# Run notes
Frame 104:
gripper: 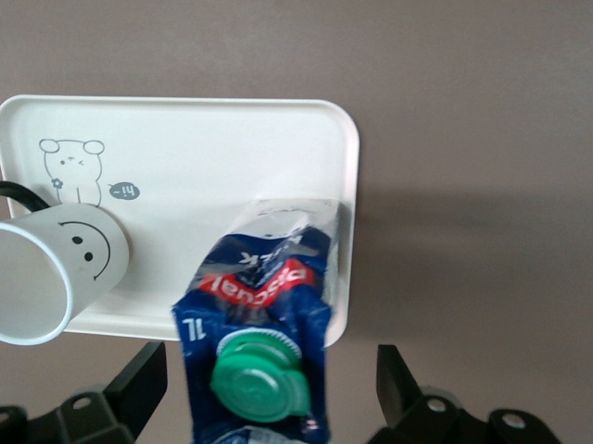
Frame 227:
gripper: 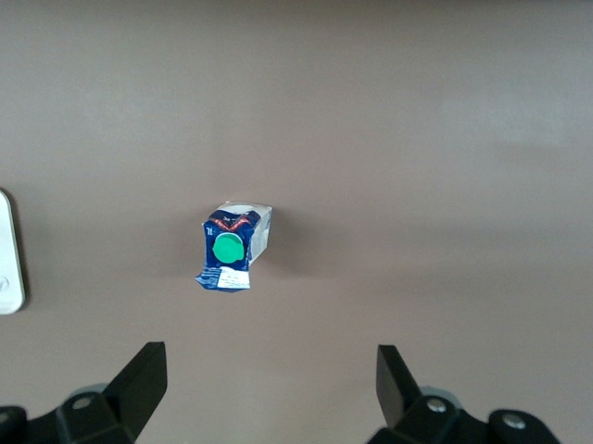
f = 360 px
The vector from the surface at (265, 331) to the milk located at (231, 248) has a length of 27.6 centimeters.
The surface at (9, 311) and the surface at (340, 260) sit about 57.1 centimeters from each other.
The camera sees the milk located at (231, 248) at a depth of 39.8 centimeters.
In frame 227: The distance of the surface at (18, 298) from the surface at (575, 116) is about 95.7 centimeters.
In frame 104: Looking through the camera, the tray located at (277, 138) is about 29.3 centimeters away.
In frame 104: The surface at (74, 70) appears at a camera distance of 29.6 centimeters.
